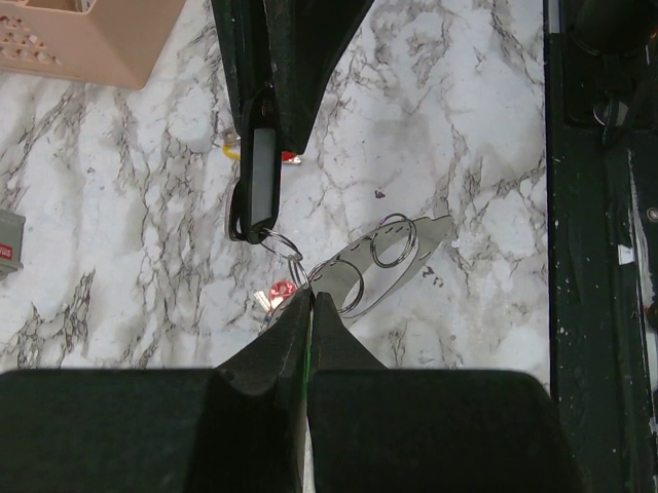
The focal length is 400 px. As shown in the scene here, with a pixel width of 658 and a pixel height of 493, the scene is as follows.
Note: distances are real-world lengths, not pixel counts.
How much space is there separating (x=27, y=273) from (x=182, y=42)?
0.28 meters

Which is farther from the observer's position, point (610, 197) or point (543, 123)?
point (543, 123)

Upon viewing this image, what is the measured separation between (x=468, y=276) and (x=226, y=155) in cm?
23.9

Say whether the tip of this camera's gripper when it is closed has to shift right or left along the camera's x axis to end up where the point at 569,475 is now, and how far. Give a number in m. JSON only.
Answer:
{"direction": "right", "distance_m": 0.024}

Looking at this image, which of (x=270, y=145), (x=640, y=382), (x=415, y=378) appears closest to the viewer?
(x=415, y=378)

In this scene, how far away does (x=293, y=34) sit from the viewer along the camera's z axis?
107 mm

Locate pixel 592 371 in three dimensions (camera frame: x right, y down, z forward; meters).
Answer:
(0.187, 0.086, 0.286)

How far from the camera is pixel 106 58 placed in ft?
1.22

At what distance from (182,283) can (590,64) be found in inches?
16.36

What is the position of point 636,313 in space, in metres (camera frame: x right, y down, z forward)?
(0.227, 0.046, 0.297)

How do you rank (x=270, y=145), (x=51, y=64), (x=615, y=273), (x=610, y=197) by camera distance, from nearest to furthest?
(x=270, y=145) → (x=615, y=273) → (x=610, y=197) → (x=51, y=64)

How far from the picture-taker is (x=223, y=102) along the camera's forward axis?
1.301ft

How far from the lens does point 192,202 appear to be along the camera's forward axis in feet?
1.18

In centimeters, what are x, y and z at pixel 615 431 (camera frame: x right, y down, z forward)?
(19.3, 12.3, 27.2)

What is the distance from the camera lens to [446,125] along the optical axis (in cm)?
36.6

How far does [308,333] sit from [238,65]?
78 millimetres

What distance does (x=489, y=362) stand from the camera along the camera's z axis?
294 millimetres

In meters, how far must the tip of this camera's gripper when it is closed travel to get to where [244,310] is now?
0.19

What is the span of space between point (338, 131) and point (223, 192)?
0.391 feet

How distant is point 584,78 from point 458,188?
0.16 metres

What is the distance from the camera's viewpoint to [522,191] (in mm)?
338

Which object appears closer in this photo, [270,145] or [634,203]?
[270,145]

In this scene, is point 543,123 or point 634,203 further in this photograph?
point 543,123

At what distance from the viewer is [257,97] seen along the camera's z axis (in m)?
0.12

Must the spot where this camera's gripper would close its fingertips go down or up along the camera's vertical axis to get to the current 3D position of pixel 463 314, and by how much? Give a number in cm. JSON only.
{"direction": "down", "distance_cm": 3.0}

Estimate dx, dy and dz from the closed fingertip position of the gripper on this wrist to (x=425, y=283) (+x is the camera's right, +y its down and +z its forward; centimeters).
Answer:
(8.0, 0.7, 16.9)

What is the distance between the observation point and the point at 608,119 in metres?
0.34
